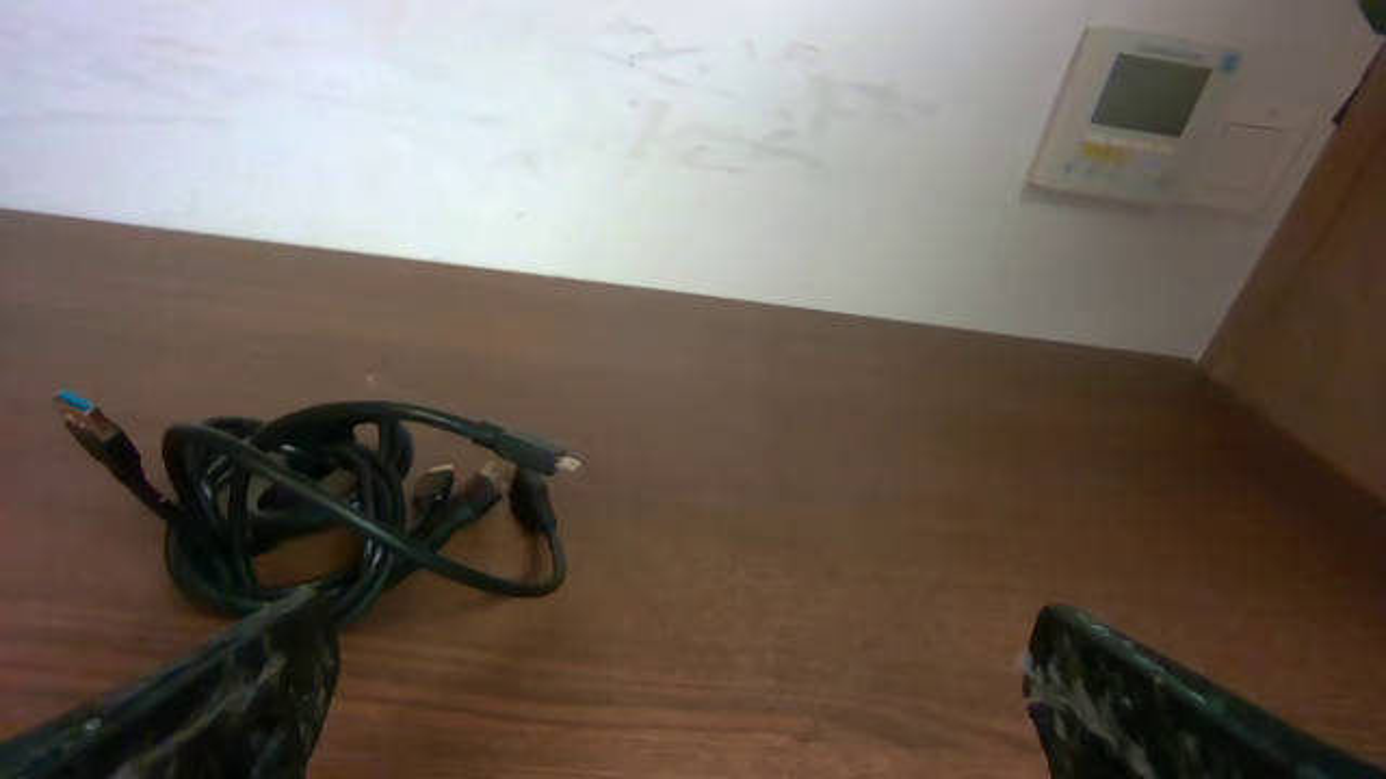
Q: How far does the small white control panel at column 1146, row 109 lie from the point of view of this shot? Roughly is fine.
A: The depth of the small white control panel at column 1146, row 109 is 56 centimetres.
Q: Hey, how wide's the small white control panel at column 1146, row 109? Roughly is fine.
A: The small white control panel at column 1146, row 109 has a width of 12 centimetres.
